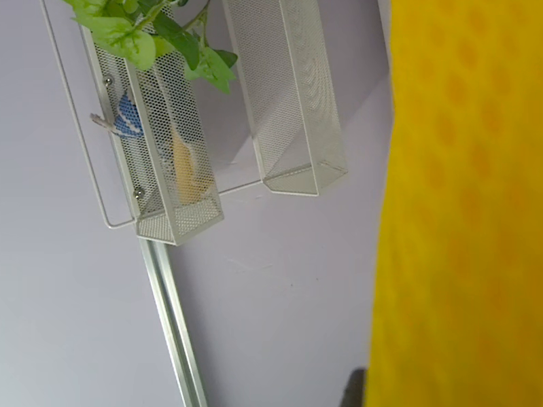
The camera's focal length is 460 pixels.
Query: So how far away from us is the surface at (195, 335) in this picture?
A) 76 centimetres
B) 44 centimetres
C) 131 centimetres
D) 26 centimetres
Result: A
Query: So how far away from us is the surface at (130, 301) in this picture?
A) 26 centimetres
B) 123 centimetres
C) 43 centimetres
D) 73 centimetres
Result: D
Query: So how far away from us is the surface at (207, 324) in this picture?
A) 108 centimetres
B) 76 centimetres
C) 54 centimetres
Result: B
